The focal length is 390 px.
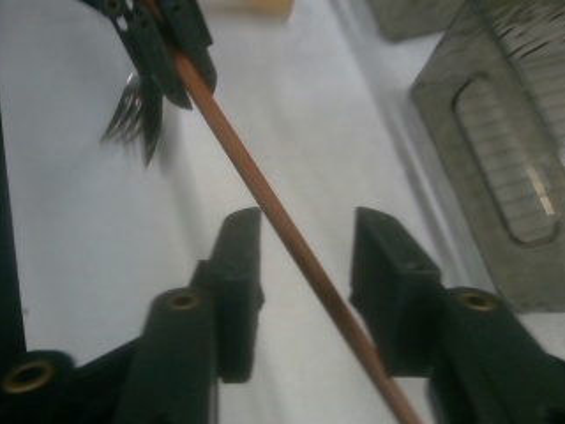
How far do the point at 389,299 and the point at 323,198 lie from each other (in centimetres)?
14.4

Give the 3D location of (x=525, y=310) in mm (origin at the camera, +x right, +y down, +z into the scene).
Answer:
(124, 50, 198)

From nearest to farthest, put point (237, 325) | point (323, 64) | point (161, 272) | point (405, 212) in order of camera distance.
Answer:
point (237, 325)
point (161, 272)
point (405, 212)
point (323, 64)

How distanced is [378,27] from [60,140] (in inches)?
8.38

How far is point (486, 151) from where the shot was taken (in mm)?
199

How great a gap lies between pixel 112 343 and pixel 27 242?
0.071 metres

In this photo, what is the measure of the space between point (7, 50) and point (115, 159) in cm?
10.3

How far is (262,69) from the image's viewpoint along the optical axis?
0.796ft

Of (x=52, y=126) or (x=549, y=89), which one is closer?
(x=52, y=126)

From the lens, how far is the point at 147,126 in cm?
21.4

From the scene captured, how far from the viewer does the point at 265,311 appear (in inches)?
7.89

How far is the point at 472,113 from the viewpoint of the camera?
0.643 ft

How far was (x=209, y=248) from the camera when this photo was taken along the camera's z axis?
0.681 feet

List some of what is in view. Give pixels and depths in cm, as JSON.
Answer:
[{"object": "stick", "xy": [271, 207], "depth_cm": 12.6}]

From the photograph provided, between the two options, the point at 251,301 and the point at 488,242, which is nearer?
the point at 251,301

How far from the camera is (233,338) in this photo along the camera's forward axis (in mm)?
74

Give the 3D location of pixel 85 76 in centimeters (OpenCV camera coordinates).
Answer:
(-12.0, -8.3, 23.1)

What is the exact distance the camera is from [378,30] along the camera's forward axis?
0.258m
